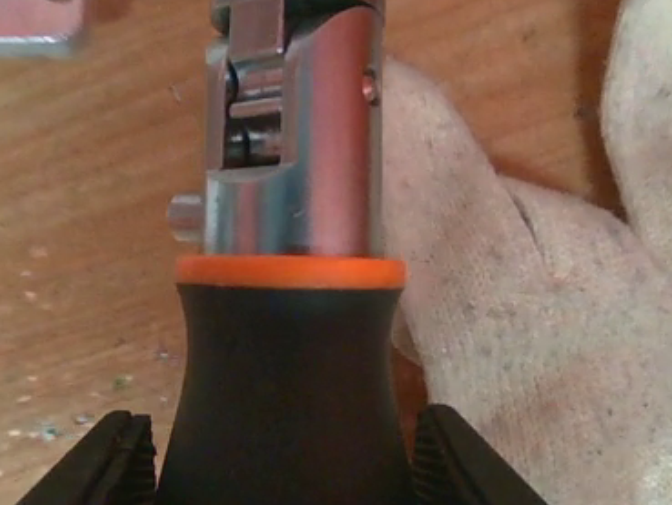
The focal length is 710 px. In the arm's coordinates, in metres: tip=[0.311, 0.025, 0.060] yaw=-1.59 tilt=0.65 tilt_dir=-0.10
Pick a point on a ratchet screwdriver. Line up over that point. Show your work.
Ratchet screwdriver: pixel (292, 183)
Where the gripper would land: (284, 443)
Error right in the image ≈ -0.001 m
Error up in the image ≈ 0.029 m
Image right, in the arm's axes = (cos(yaw), sin(yaw)) = (cos(-1.59), sin(-1.59)) = (-0.019, -1.000)
Image up, in the arm's axes = (-sin(yaw), cos(yaw)) = (1.000, -0.019)
Move = error right × image right + error up × image up = -0.001 × (-0.019, -1.000) + 0.029 × (1.000, -0.019) = (0.029, 0.000) m
Target = tip + move = (0.311, 0.025) + (0.029, 0.000) = (0.340, 0.025) m
Length of the move = √(0.029² + 0.000²) = 0.029 m
Lined up to begin with (within 0.02 m)? 0.029 ≥ 0.02, so no
